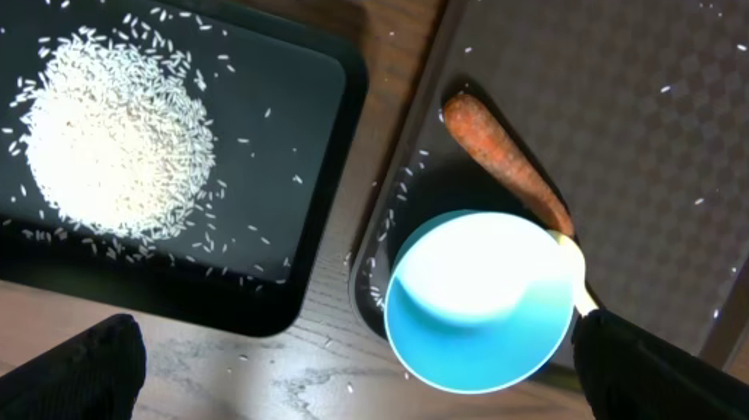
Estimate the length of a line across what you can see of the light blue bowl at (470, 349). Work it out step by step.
Actual span ≈ 11.6 cm
Edge pixels: (386, 302), (572, 302)
Span in pixels = 572 - 386 = 186 px
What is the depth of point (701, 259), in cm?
34.8
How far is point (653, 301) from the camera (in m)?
0.352
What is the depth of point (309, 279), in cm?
31.2
